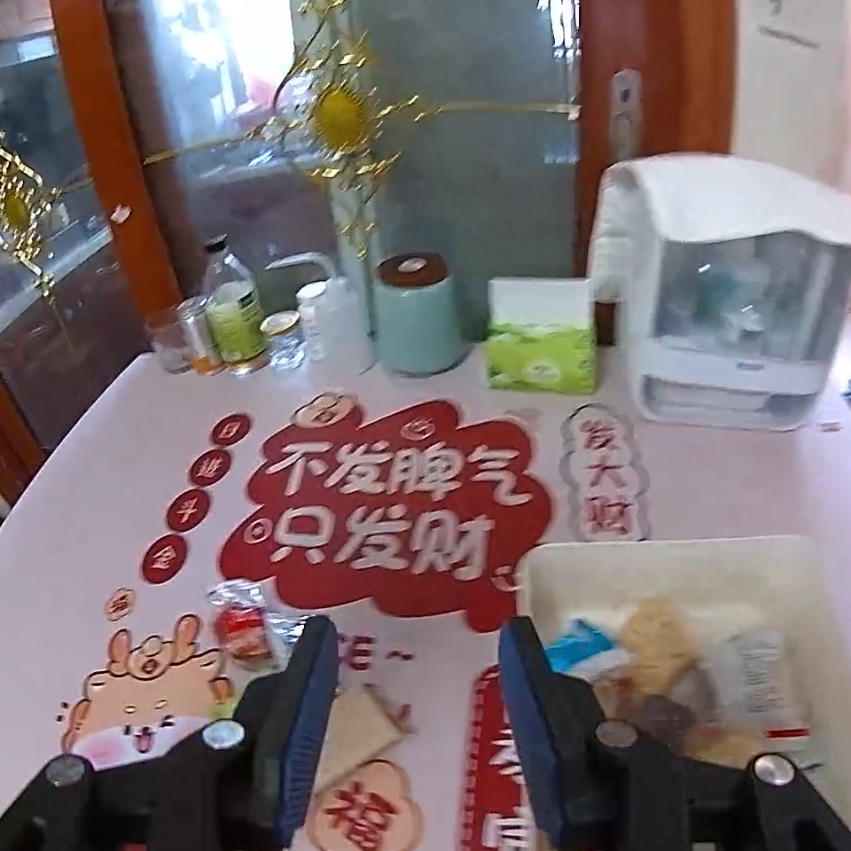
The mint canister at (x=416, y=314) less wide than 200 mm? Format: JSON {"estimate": true}
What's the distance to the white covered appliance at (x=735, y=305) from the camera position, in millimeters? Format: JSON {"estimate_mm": 468}
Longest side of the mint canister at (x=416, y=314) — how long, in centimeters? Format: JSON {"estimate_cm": 16.1}
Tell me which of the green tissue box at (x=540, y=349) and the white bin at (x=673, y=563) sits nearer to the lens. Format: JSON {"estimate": "white bin"}
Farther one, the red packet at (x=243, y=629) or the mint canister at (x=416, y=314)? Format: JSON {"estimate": "mint canister"}
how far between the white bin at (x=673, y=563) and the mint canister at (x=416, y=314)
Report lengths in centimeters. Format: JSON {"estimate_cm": 40.9}
